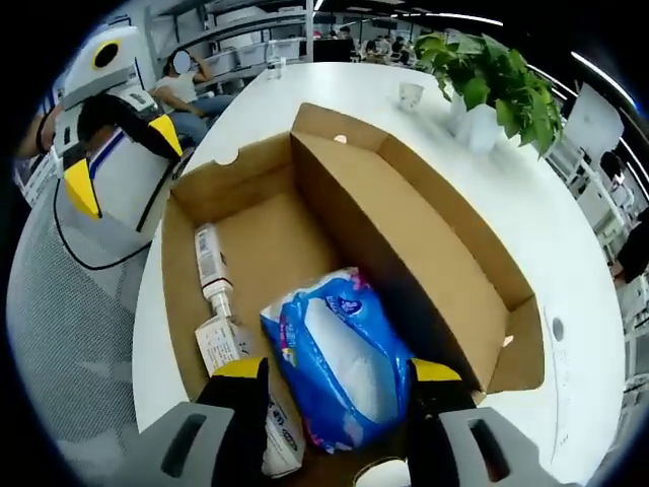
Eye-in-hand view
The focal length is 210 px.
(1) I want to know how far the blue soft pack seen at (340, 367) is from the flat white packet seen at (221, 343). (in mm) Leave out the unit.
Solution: 79
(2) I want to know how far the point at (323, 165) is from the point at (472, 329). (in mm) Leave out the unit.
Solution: 172
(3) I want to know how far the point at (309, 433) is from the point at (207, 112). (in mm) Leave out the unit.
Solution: 1924
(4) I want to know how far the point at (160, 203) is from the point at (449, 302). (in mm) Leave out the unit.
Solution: 2105
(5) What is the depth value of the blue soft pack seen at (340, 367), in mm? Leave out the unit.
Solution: 121
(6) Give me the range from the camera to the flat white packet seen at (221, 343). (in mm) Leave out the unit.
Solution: 121
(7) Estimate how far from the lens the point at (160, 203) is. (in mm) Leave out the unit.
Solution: 1383
